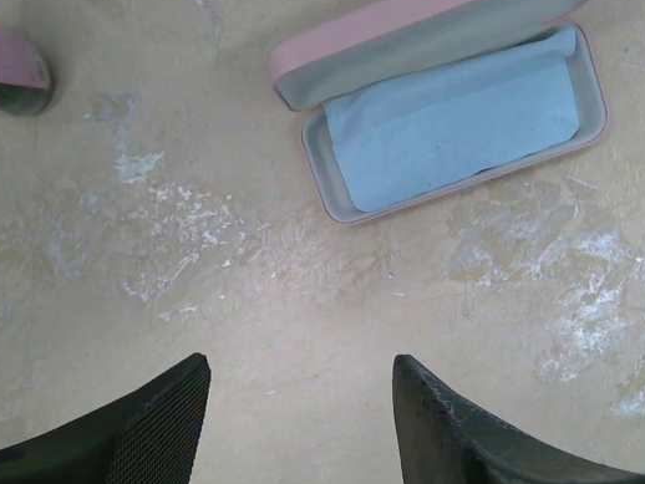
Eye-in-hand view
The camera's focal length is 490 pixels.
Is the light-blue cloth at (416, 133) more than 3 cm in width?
Yes
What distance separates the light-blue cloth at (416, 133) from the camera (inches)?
Maybe 11.0 in.
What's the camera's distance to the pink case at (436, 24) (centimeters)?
21.4 cm, roughly.
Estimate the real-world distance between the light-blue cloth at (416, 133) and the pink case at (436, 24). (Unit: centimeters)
Around 7.1 cm.
